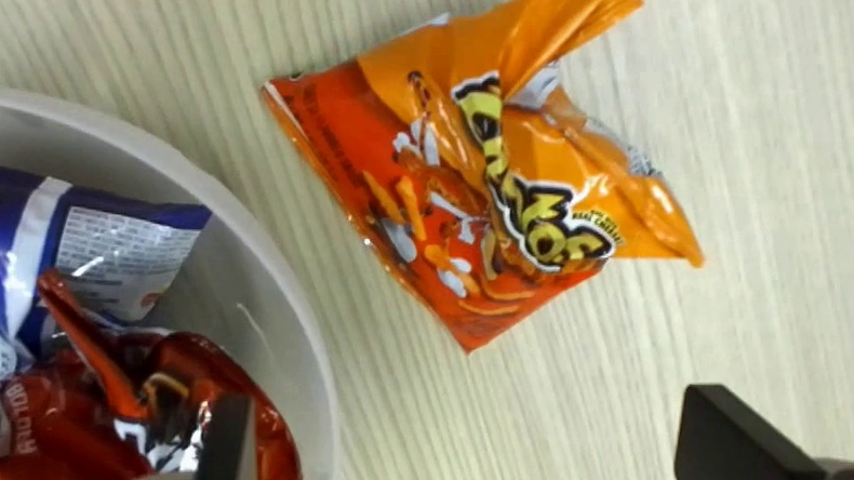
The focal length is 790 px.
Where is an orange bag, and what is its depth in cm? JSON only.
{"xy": [496, 192], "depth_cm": 20.7}
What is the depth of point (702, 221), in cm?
27.8
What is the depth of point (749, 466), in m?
0.132
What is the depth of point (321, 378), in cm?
21.8
